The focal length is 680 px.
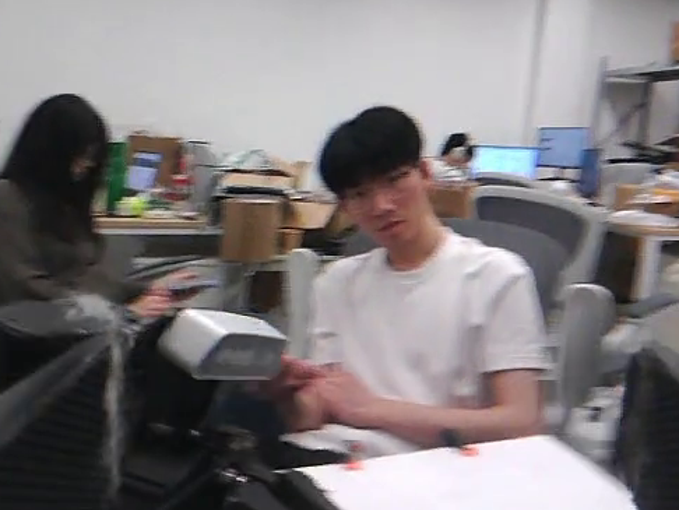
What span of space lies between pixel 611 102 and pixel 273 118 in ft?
7.125

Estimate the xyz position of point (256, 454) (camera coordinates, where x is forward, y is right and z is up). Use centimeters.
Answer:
(31.6, -3.7, -9.0)

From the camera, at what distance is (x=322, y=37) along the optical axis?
11.783 ft

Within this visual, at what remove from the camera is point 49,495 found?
9.7 centimetres

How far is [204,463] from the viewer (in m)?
0.309

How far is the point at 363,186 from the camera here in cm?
101.3

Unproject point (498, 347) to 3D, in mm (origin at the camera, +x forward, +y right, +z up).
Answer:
(1033, 243, -141)

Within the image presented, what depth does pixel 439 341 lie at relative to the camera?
3.489ft

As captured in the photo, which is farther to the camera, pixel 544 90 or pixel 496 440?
pixel 544 90

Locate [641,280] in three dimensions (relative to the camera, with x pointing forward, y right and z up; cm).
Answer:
(351.0, 159.7, -13.3)

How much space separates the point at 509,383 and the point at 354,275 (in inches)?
13.18

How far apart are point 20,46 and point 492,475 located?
3213 mm

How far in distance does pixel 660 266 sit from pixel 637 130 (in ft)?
3.760

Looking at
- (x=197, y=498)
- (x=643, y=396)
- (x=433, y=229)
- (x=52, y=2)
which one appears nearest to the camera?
(x=643, y=396)

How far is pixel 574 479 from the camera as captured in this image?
30.59 inches

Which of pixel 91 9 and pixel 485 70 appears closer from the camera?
pixel 91 9

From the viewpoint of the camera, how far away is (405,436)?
3.173 feet

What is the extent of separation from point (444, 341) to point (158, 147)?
91.95 inches

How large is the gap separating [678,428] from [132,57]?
11.737ft

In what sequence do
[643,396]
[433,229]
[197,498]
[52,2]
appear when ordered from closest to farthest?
1. [643,396]
2. [197,498]
3. [433,229]
4. [52,2]

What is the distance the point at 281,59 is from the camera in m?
3.554

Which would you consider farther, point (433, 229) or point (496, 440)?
point (433, 229)

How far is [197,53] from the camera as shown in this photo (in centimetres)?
343.9
